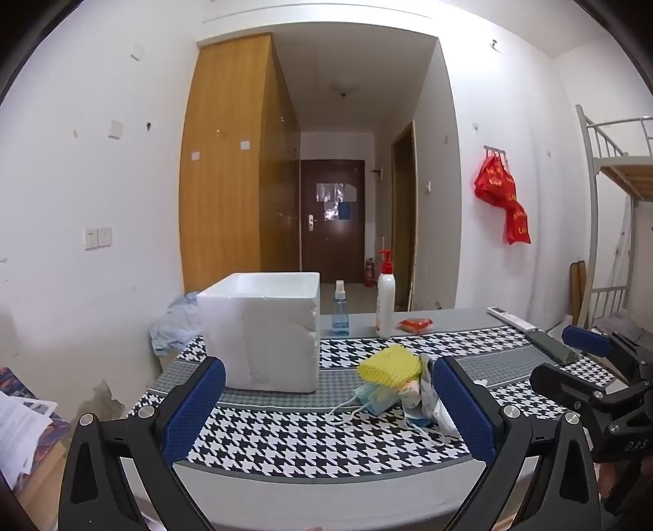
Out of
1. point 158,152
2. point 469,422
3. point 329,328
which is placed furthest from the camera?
point 158,152

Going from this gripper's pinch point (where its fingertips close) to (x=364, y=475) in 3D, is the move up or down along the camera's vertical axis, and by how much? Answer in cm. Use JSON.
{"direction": "down", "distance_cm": 17.7}

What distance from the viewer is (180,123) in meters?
1.242

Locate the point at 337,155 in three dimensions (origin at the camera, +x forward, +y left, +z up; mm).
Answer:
(3702, -143, 2087)

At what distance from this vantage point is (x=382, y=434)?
0.917 feet

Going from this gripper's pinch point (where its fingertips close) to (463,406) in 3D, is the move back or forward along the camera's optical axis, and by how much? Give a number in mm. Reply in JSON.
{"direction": "back", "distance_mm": 53}

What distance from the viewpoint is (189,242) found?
59.13 inches

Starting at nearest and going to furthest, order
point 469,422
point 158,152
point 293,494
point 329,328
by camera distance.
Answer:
point 469,422
point 293,494
point 329,328
point 158,152

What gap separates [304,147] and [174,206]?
9.545ft

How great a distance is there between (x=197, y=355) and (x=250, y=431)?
0.843 feet

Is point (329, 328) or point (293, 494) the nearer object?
point (293, 494)

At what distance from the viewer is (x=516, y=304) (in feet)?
5.037

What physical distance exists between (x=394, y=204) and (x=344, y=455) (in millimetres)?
2930

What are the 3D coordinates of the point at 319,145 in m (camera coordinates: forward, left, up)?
(3.656, 0.142, 2.264)

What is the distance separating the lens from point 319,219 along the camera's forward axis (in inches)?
155.00

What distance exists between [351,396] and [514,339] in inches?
17.79

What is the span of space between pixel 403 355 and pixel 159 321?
1.376m

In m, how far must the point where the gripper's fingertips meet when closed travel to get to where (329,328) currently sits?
0.502

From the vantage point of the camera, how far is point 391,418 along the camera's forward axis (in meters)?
0.310

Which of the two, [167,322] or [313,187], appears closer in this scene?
[167,322]

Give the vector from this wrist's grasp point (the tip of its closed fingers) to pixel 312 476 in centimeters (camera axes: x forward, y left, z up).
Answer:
(8.8, 1.8, -17.7)

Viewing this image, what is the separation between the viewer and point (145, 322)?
1.114 meters

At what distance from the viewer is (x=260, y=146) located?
1392mm

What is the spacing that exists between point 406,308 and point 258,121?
8.146 ft

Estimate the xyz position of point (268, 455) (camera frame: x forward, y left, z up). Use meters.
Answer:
(0.246, 0.072, -0.205)

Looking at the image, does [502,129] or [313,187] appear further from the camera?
[313,187]

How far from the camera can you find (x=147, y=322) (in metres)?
1.129
